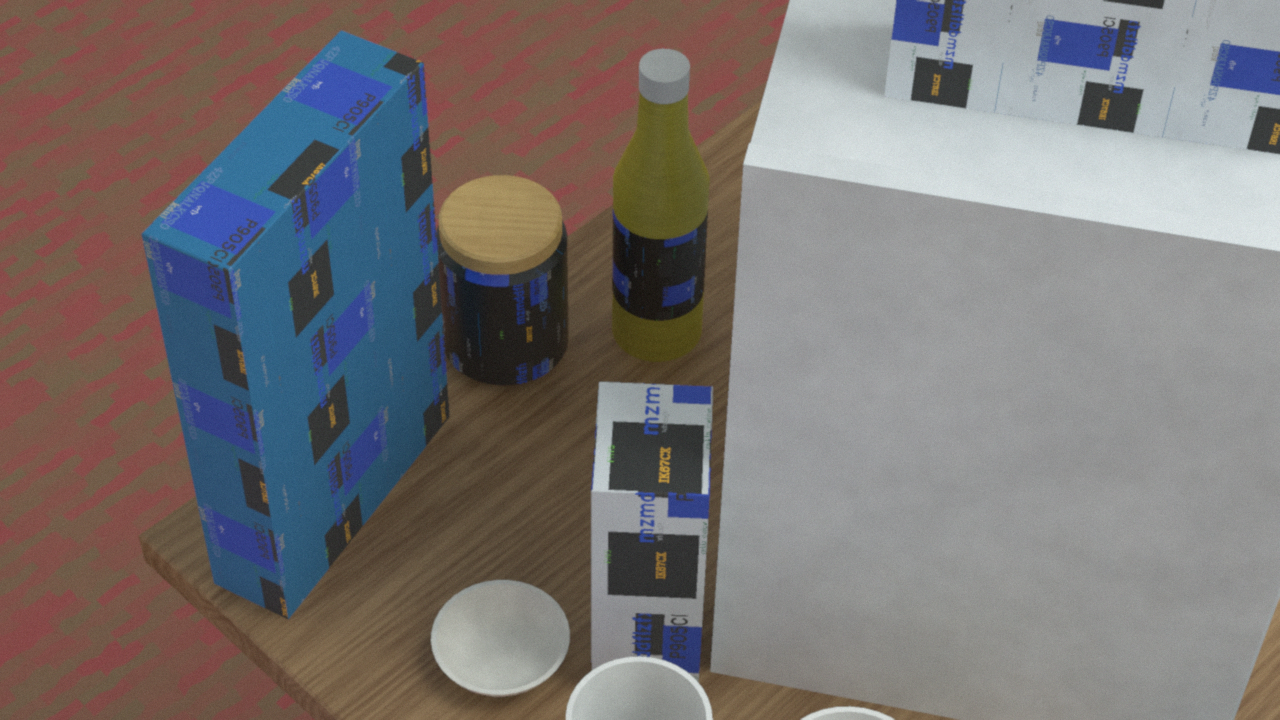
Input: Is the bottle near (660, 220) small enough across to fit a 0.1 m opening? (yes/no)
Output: Yes.
